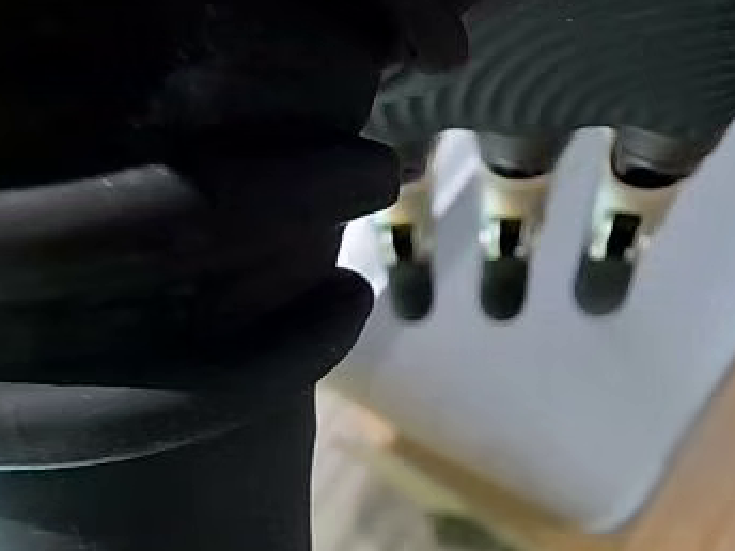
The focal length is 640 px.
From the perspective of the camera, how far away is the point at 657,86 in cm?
10.0

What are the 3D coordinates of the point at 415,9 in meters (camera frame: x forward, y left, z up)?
(0.065, -0.005, 0.024)

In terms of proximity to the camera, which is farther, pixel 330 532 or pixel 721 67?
pixel 330 532

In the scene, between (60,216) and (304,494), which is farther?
(304,494)

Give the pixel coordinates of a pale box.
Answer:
(718, 280)

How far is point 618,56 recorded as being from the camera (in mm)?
93

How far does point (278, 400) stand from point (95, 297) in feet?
0.06

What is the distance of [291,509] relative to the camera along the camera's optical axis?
0.08 meters

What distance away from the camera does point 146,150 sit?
0.05 metres

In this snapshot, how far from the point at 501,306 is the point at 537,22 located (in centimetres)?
10.1

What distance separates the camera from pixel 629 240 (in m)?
0.15

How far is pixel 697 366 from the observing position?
1.080ft

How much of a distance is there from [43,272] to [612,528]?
0.36 m

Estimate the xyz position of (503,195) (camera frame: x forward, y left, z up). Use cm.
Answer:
(15.1, -3.1, 1.8)

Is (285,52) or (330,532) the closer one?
(285,52)

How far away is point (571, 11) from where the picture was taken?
0.279 ft

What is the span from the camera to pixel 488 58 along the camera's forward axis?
0.308 feet
